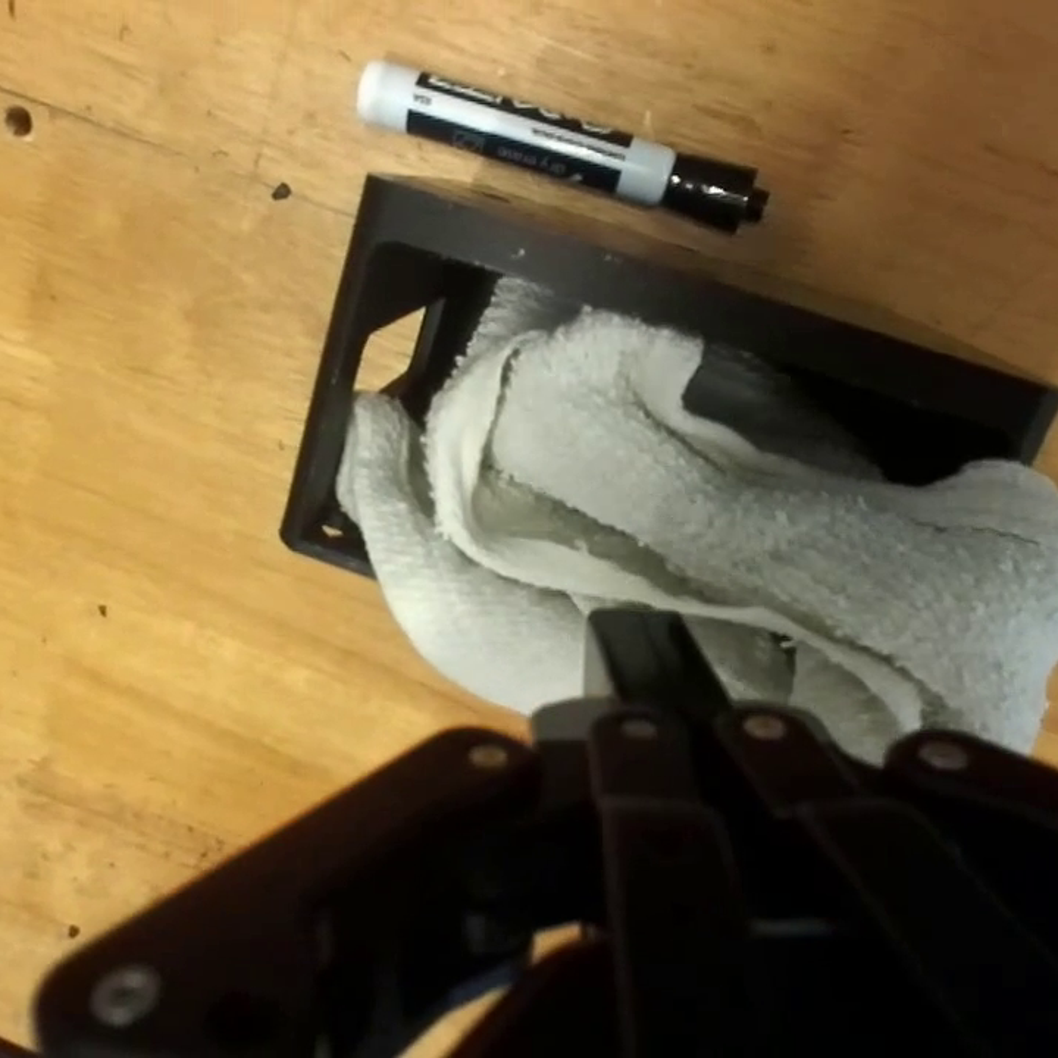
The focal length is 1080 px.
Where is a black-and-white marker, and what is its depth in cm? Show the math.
Location: (415, 100)
Edge pixels: (358, 86), (762, 207)
Apparent span = sqrt((762 - 358)**2 + (207 - 86)**2) = 422 px
Physical span ~ 12.0 cm
Distance = focal length * physical span / apparent span = 1080 * 12.0 / 422 = 30.7 cm
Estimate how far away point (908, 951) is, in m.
0.084
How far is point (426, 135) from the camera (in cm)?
31.4
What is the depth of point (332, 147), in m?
0.332
